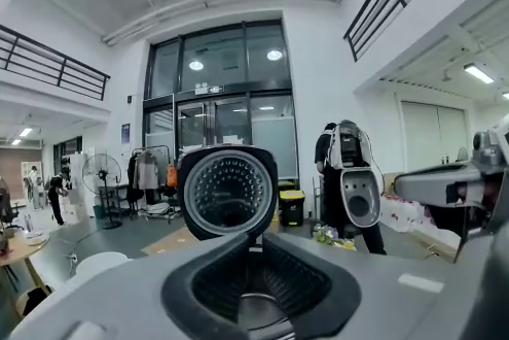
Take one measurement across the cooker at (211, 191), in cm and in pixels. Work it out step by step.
True size ≈ 25.7 cm
Endpoints: (177, 193), (276, 189)
Size in pixels = sqrt((276 - 177)^2 + (193 - 189)^2) = 99 px
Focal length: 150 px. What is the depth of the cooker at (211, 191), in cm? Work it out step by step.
Distance from the camera = focal length * true size / size in pixels = 150 * 25.7 / 99 = 38.9 cm
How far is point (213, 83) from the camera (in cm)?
316.4
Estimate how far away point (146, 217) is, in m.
2.793
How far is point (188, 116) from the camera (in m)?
3.156
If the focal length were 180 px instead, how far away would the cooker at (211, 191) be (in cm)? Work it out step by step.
Distance from the camera = focal length * true size / size in pixels = 180 * 25.7 / 99 = 46.7 cm
